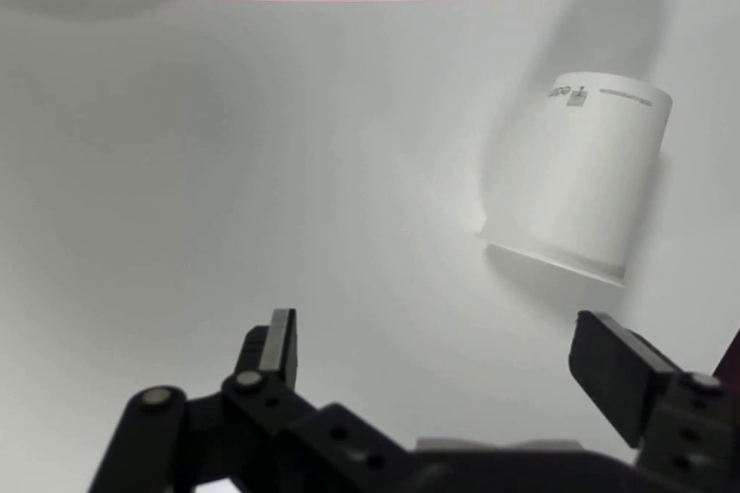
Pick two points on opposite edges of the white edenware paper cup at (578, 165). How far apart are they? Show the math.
Real size ≈ 8.9 cm
Edge pixels: (550, 262), (605, 73)
Size in the image = √((605 − 550)² + (262 − 73)²) = 197 px
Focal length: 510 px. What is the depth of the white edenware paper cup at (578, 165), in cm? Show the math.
Depth = focal length × real size ÷ size in the image = 510 × 8.9 ÷ 197 = 23.0 cm
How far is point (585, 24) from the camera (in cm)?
26.5
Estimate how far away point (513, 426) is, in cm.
34.3
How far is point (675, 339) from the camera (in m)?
0.320
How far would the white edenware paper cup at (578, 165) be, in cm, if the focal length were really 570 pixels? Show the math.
Depth = focal length × real size ÷ size in the image = 570 × 8.9 ÷ 197 = 25.8 cm
